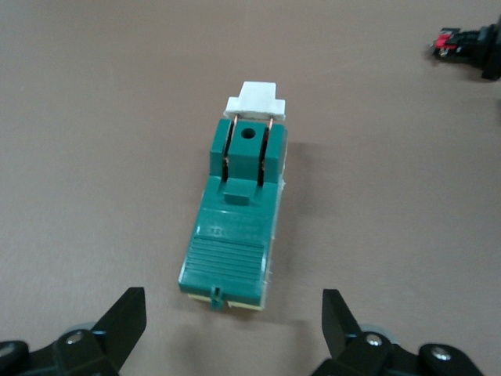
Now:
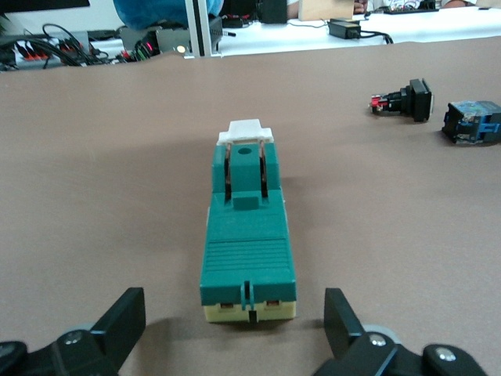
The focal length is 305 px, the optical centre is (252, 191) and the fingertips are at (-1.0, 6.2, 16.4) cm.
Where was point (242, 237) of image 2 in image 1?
[224, 237]
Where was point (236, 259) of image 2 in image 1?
[214, 261]
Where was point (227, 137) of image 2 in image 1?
[235, 107]
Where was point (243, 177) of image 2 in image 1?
[241, 165]
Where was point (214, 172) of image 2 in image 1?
[211, 158]
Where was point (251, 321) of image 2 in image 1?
[224, 307]
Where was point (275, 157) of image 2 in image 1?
[278, 149]
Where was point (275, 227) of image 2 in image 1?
[259, 231]
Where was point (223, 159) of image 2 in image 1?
[225, 139]
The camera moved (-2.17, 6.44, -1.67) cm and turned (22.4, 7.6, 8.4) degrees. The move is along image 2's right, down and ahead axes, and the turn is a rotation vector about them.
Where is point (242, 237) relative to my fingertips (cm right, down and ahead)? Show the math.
Same point in image 1: (224, 237)
Lens distortion: small
Without the rotation = (224, 237) rotated by (-22.4, -7.6, -8.4) degrees = (193, 384)
Shift in y = 384 - 237 = 147 px
Pixels from centre = 384 - 191 = 193 px
Depth = (focal length * move down - pixels from centre * move ahead) / shift = (305 * 6.44 - 193 * (-1.67)) / 147 = (1964.2 - (-322.31)) / 147 = 2286.51 / 147 = 15.6 cm
Right of the camera = (x - centre x) * depth / focal length = (242 - 252) * 15.6 / 305 = -0.5 cm
Down from the camera = (y - centre y) * depth / focal length = (237 - 191) * 15.6 / 305 = 2.4 cm
From the fingertips = (right, down, depth) - fingertips = (-0.5, 2.4, 15.6) - (-1.0, 6.2, 16.4) = (0.5, -3.8, -0.8) cm
Would closing now pinch that exact spot? no
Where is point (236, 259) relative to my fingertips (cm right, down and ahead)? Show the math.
Same point in image 1: (214, 261)
Lens distortion: small
Without the rotation = (214, 261) rotated by (-22.4, -7.6, -8.4) degrees = (183, 421)
Shift in y = 421 - 259 = 162 px
Pixels from centre = 421 - 191 = 230 px
Depth = (focal length * move down - pixels from centre * move ahead) / shift = (305 * 6.44 - 230 * (-1.67)) / 162 = (1964.2 - (-384.1)) / 162 = 2348.3 / 162 = 14.5 cm
Right of the camera = (x - centre x) * depth / focal length = (236 - 252) * 14.5 / 305 = -0.8 cm
Down from the camera = (y - centre y) * depth / focal length = (259 - 191) * 14.5 / 305 = 3.2 cm
From the fingertips = (right, down, depth) - fingertips = (-0.8, 3.2, 14.5) - (-1.0, 6.2, 16.4) = (0.2, -3.0, -1.9) cm
Would closing now pinch that exact spot? no
